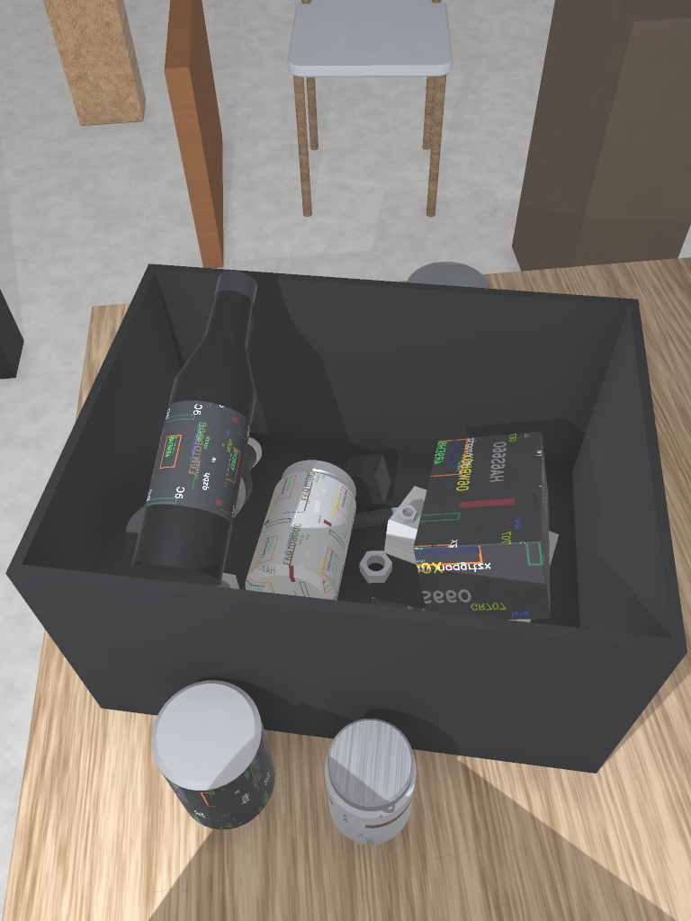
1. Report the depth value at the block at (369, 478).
About 73.1 centimeters from the camera.
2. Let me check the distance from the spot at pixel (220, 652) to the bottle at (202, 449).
My estimate is 13.6 centimeters.
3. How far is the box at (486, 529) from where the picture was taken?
Estimated at 54.3 centimeters.
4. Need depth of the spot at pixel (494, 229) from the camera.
Roughly 236.6 centimeters.
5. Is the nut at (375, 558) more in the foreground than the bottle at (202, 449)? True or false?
false
